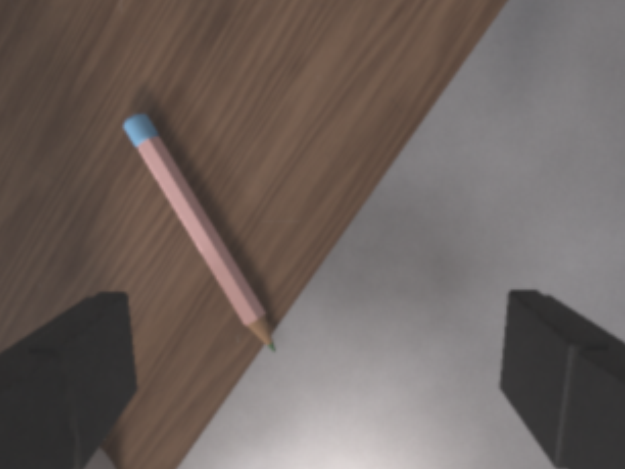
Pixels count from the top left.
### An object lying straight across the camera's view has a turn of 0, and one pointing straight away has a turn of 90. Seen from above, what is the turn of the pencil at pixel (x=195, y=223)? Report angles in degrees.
59

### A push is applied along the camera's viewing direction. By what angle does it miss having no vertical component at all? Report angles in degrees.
80

